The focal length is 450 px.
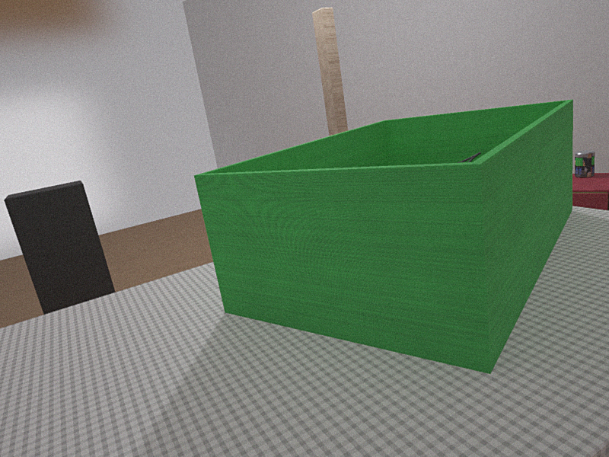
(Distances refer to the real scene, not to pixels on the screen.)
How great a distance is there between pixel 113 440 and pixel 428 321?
351 millimetres

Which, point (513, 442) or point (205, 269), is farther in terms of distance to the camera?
point (205, 269)

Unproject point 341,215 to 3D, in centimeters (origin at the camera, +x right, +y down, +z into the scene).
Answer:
(4.2, -1.4, 51.4)

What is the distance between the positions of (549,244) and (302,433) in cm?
51.4

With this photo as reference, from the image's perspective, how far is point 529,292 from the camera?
606 millimetres

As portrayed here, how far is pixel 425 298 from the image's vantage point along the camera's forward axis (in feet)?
1.583

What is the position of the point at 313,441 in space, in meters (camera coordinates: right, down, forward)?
(0.008, 0.196, 0.413)

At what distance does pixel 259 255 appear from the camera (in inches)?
24.27

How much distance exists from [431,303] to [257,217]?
248 mm

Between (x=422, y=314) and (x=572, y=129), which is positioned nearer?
(x=422, y=314)

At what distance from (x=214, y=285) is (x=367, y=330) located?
37.2 cm

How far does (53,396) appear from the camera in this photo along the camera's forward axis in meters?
0.553

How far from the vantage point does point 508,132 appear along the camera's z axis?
92.8 centimetres

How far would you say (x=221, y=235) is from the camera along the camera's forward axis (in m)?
0.652

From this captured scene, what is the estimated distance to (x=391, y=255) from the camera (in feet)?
1.610

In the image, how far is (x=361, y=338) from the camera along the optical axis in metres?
0.555

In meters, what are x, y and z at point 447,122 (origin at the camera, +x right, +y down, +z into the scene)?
(0.317, -0.235, 0.996)

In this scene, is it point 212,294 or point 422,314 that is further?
point 212,294

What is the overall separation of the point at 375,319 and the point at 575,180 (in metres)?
1.803

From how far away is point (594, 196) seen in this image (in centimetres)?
176.1

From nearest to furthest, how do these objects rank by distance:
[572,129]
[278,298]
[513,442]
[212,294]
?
[513,442] → [278,298] → [212,294] → [572,129]

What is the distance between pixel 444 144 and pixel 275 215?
1.936 feet

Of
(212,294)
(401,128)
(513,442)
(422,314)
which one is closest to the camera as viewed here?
(513,442)
